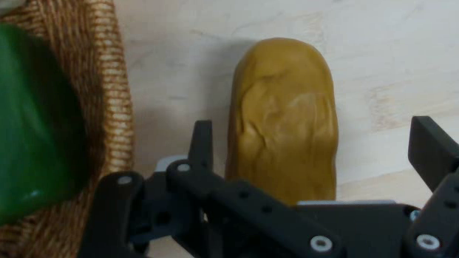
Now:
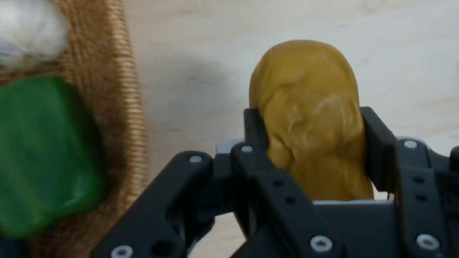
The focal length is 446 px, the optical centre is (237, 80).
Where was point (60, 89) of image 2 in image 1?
[14, 43]
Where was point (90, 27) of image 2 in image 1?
out of view
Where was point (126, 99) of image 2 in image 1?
[102, 56]
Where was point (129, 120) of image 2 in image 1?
[106, 85]
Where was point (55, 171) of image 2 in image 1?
[8, 154]
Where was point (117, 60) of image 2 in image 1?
[89, 1]
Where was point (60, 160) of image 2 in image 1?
[13, 138]
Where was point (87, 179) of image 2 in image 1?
[52, 163]
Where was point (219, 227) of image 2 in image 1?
hidden
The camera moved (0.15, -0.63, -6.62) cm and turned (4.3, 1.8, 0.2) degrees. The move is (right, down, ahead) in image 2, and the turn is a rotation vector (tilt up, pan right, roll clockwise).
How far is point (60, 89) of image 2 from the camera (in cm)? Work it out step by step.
Match in image 1: (14, 43)
Lens distortion: small
With the camera's turn undone = (14, 43) rotated by (-4.3, -1.8, -0.2) degrees = (-3, 77)
Disparity in x = -3 - 60 = -63 px
Pixels from centre = -3 - 237 = -240 px
Depth = (focal length × move right - pixels from centre × move ahead) / disparity = (446 × 0.15 - (-240) × (-6.62)) / (-63) = (66.9 - 1588.8) / (-63) = -1521.9 / (-63) = 24.2 cm
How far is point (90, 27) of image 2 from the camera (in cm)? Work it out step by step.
Match in image 1: out of view, so can't triangulate
Depth ≈ 29.7 cm
